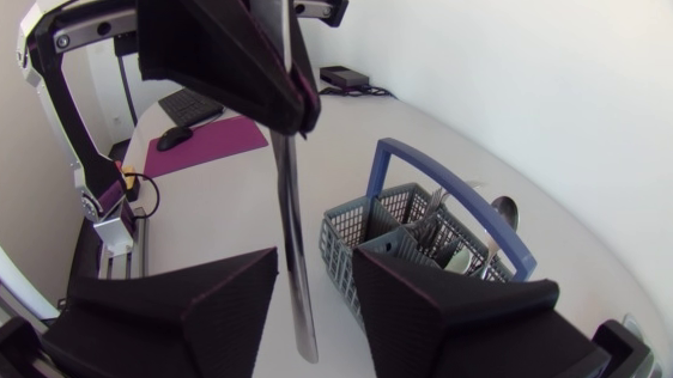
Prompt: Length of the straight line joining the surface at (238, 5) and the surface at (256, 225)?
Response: Around 43.5 centimetres, point to point.

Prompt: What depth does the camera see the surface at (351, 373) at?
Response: The camera is 27.6 centimetres from the surface at (351, 373).

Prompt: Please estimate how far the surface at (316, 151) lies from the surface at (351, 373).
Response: approx 51.7 centimetres

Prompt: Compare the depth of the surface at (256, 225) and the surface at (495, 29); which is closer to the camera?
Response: Closer: the surface at (256, 225)

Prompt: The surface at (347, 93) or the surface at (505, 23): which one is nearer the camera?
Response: The surface at (505, 23), it seems.

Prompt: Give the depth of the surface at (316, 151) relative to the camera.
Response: Depth: 67.6 centimetres.

